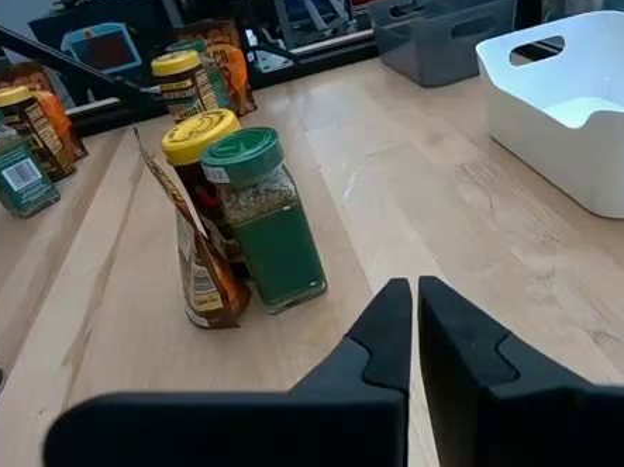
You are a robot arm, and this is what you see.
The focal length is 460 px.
(1) What's the physical length of the green-lidded jar seen at (244, 166)? Reply in plain English.
Solution: At full length, the green-lidded jar seen at (244, 166) measures close to 0.109 m.
(2) Determine whether the green-lidded jar seen at (244, 166) is wider than 0.027 m. (yes/no)
Solution: Yes
(3) whats closer to the camera the green-lidded jar seen at (244, 166) or the orange-brown packet seen at (52, 109)
Reply in plain English.
Solution: Between the orange-brown packet seen at (52, 109) and the green-lidded jar seen at (244, 166), the nearer to the camera turns out to be the green-lidded jar.
(4) What is the distance between the camera and the yellow-lidded jar seen at (182, 75)? Reply in plain English.
Solution: Along the camera's viewing axis, the yellow-lidded jar seen at (182, 75) is 0.465 m out.
